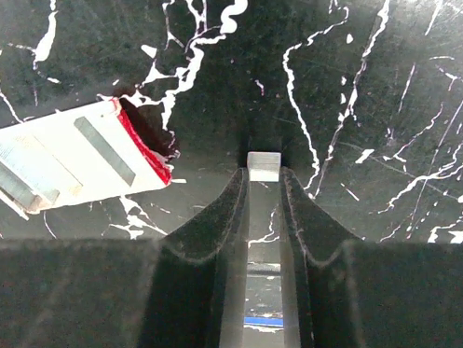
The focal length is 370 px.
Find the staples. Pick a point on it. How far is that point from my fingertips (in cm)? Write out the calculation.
Where the fingertips would meet: pixel (265, 179), depth ≈ 14.9 cm
Staples: pixel (265, 163), depth ≈ 14.7 cm
Forward = object depth - fingertip depth = 14.7 - 14.9 = -0.2 cm
Right of the fingertips ≈ 0.0 cm
Down from the fingertips ≈ -0.6 cm
Straight-line distance = √(forward² + right² + down²) = √((-0.2)² + 0.0² + (-0.6)²) = 0.6 cm
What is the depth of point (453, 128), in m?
0.133
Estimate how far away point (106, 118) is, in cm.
11.9
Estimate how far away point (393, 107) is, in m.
0.127
